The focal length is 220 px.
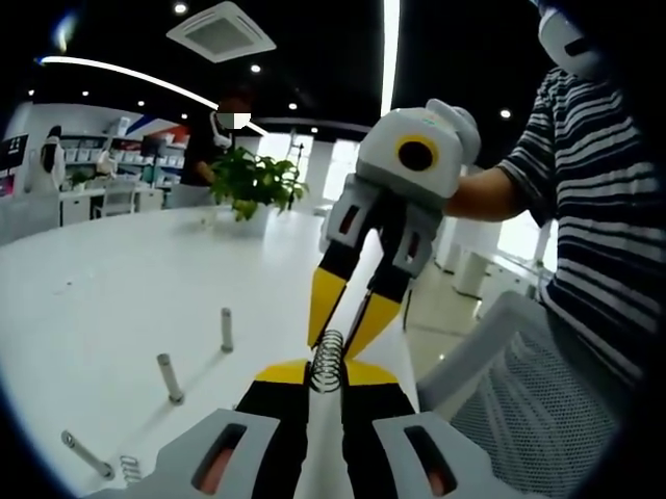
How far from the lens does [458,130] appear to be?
0.112 m

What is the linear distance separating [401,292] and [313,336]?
0.061 m

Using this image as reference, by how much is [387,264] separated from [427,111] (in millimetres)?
112

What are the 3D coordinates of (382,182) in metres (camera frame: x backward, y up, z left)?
(-0.154, 0.056, -0.040)

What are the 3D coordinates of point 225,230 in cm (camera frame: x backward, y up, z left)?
(-79.6, 10.9, 40.8)

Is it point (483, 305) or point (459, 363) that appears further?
point (483, 305)

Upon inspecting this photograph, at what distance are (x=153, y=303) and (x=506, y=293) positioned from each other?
1.598ft

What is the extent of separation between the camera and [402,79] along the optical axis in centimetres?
232.4

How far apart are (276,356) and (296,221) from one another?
1.187 m

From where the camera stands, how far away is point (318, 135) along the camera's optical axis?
479.3 cm

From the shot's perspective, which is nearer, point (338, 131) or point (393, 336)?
point (393, 336)

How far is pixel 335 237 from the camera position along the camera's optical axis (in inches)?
5.72

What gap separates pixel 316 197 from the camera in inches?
196.64

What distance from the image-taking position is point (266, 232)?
907mm

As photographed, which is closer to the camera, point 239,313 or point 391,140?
point 391,140

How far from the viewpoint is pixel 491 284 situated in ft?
9.001

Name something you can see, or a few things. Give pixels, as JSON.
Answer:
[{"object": "loose spring", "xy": [130, 469]}]

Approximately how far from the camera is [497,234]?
3623 mm
